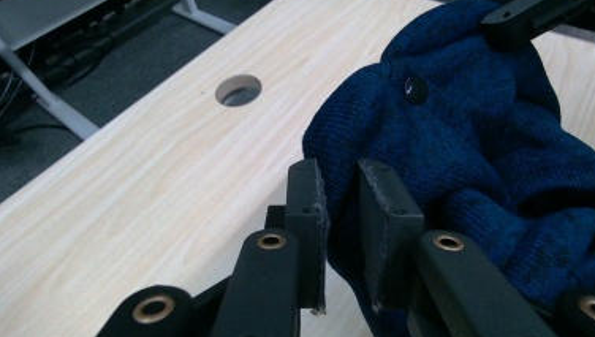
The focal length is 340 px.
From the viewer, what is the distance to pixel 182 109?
0.360 meters

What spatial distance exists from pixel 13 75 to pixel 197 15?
931mm

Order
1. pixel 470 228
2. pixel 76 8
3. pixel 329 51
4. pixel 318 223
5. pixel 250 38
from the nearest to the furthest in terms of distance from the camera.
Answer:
pixel 318 223 < pixel 470 228 < pixel 329 51 < pixel 250 38 < pixel 76 8

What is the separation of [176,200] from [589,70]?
16.05 inches

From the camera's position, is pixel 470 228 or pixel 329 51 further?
pixel 329 51

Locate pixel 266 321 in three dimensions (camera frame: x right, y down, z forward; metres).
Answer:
(-0.005, 0.023, 0.051)

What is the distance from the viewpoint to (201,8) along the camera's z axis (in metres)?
1.875

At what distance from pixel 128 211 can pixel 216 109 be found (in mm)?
128

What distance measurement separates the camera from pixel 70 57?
1791mm

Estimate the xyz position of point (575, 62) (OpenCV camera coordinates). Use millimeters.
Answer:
(279, -106, 332)

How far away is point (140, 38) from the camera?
1.813 metres

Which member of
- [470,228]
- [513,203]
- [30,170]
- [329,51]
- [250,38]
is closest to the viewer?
[470,228]

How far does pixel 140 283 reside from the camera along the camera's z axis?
25.5cm

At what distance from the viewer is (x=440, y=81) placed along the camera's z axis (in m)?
0.150

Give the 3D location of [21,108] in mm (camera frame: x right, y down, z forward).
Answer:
(-1258, -275, 1596)

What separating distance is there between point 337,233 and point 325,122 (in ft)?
0.106

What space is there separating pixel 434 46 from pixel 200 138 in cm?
23.9

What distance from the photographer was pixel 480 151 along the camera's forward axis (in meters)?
0.158

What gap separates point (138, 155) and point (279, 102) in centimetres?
14.5

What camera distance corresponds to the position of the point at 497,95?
6.10 inches

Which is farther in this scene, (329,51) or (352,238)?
(329,51)

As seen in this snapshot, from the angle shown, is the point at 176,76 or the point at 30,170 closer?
the point at 176,76

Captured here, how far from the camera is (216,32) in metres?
1.760
